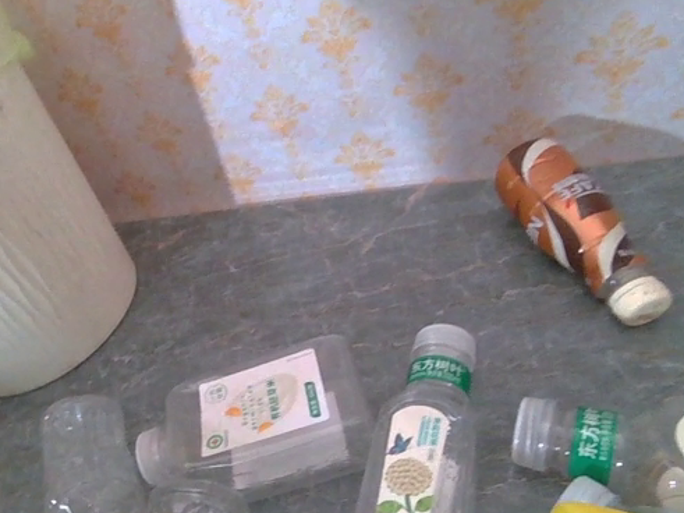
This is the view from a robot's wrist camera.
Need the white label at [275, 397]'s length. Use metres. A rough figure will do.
About 0.09m.
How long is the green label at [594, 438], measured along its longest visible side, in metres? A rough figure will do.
About 0.04m.
